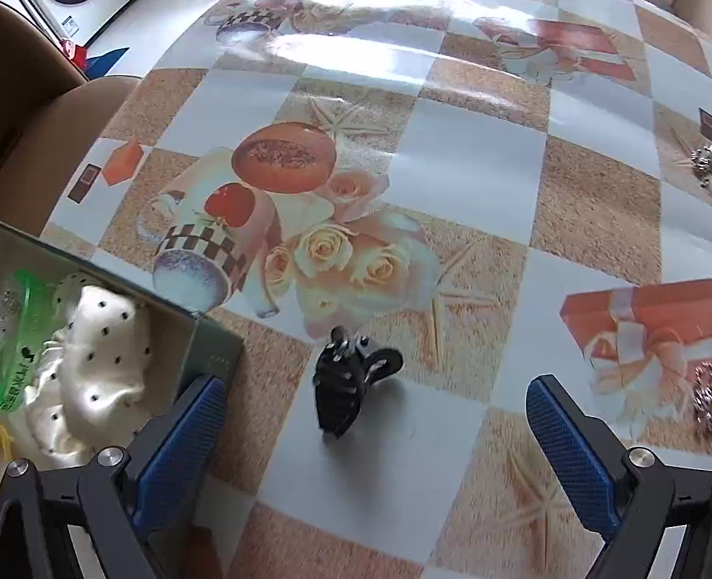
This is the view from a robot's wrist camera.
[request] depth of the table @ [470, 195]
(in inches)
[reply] Along the camera's viewing axis, the table @ [470, 195] is 6 in out.
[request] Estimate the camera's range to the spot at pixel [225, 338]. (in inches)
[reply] In camera coordinates, the spot at pixel [225, 338] has a depth of 5 in.
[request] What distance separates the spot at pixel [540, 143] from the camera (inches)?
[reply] From where the picture was taken, the spot at pixel [540, 143] is about 6 in away.
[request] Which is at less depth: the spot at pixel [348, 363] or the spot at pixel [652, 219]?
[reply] Between the spot at pixel [348, 363] and the spot at pixel [652, 219], the one that comes first in depth is the spot at pixel [348, 363].
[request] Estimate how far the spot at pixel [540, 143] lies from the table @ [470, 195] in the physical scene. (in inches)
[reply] A string stretched from the table @ [470, 195] to the spot at pixel [540, 143] would measure 2 in.
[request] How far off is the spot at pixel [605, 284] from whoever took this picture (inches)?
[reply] The camera depth at the spot at pixel [605, 284] is 5 in.
